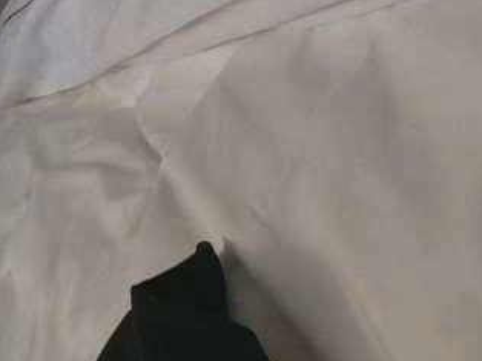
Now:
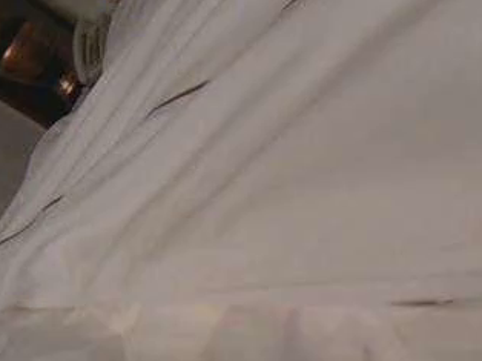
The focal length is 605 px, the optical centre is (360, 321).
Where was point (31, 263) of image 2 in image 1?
[43, 24]
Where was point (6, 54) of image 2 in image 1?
out of view
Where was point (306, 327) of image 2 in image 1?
[316, 41]
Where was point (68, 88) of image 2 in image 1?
out of view
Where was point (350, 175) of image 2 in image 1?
out of view
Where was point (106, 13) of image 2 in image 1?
out of view
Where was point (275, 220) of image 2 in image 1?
out of view
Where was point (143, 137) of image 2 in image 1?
out of view
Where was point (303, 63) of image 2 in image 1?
out of view
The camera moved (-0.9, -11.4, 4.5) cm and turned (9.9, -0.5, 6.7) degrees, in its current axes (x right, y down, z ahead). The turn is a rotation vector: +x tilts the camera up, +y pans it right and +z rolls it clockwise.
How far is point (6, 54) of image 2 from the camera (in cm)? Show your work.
In image 1: out of view, so can't triangulate
Depth by eye ≈ 190.9 cm
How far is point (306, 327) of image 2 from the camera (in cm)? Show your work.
In image 1: (316, 41)
Lens distortion: small
Corrected for the turn = (316, 41) rotated by (-9.9, 0.5, -6.7) degrees = (299, 166)
Shift in y = 166 - 327 = -161 px
Pixels from centre = 166 - 321 = -155 px
Depth = (focal length · move down - pixels from centre · move ahead) / shift = (605 · (-11.4) - (-155) · 4.5) / (-161) = (-6897 - (-697.5)) / (-161) = -6199.5 / (-161) = 38.5 cm
